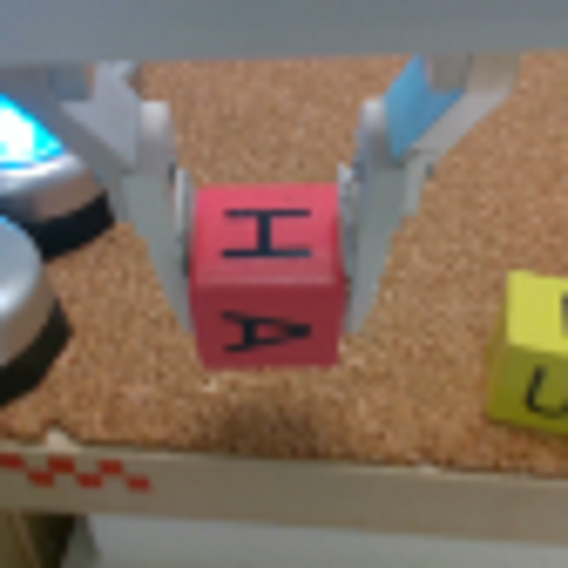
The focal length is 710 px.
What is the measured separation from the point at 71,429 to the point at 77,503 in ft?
0.112

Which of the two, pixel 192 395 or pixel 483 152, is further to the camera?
pixel 483 152

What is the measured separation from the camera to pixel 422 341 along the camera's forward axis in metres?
0.262

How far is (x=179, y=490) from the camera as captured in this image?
0.785 ft

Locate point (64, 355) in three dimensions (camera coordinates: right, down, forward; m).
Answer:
(-0.080, 0.025, 0.252)

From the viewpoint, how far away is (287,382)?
0.246 meters

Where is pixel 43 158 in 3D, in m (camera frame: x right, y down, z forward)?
(-0.094, -0.048, 0.274)

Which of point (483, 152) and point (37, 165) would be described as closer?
point (37, 165)

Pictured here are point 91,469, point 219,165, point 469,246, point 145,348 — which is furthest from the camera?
point 219,165

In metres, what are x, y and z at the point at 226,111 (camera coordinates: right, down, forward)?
(-0.034, -0.093, 0.382)

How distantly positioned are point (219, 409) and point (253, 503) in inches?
1.37

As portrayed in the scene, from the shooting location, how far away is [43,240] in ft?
0.930

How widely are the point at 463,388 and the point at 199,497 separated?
97 mm

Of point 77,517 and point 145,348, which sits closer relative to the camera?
point 145,348

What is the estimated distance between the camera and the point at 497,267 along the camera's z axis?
0.295 metres

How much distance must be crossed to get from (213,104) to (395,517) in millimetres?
242

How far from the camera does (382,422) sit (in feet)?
0.770

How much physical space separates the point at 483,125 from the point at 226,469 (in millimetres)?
241

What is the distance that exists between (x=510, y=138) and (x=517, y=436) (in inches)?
7.51

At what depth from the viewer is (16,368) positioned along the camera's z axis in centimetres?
23.1

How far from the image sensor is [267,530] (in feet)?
0.954

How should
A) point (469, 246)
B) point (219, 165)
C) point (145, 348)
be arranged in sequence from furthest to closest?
point (219, 165), point (469, 246), point (145, 348)

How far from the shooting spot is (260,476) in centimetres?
23.2
